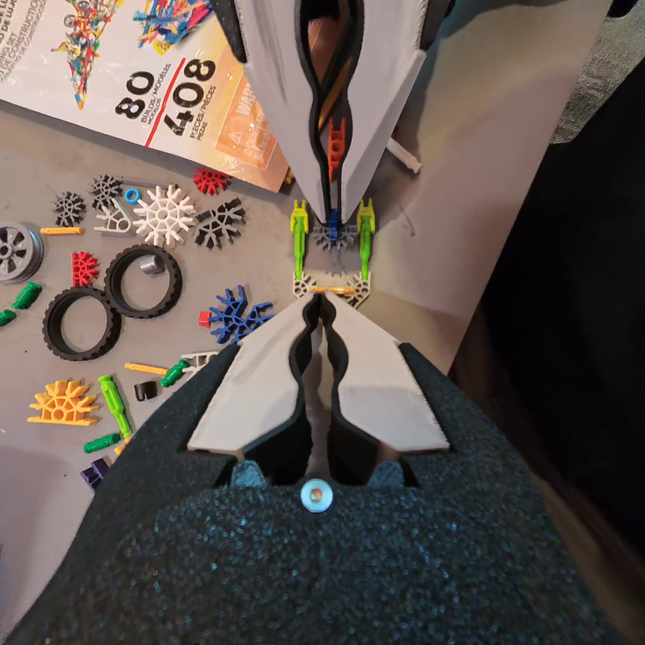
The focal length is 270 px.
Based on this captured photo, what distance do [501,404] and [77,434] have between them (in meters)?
0.323

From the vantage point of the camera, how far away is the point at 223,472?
0.059m

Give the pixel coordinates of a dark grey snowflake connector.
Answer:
(324,239)

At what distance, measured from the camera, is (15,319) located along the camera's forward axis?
6.61 inches

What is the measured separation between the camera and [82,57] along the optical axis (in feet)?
0.577

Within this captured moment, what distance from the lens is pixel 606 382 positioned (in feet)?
0.517

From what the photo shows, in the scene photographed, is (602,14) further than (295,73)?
Yes

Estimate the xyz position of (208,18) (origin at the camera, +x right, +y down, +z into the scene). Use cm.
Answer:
(-6.9, -18.5, 16.5)

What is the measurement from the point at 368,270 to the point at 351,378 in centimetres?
9.0

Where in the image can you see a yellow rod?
(343, 289)

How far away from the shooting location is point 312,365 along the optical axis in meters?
0.153

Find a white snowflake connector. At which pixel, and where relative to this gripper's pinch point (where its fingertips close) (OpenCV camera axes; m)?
[164,214], offset (-0.097, -0.051, 0.015)

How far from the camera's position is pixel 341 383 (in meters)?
0.080

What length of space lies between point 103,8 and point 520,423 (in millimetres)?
442

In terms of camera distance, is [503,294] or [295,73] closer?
[295,73]

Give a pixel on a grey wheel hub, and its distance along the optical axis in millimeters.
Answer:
(15,251), 168 millimeters

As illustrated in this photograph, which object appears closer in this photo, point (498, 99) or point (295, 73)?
point (295, 73)

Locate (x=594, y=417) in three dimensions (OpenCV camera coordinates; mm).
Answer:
(168, 59, 167)

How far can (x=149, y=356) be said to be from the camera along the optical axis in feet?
0.525

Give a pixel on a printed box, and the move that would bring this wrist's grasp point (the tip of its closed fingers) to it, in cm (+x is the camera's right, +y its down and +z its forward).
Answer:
[139, 70], offset (-11.3, -14.1, 1.6)

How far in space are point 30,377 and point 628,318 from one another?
1.127 feet

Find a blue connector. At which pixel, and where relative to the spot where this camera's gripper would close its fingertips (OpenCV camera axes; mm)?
[241, 315], offset (-48, 12, 7)

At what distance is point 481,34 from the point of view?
0.544 ft
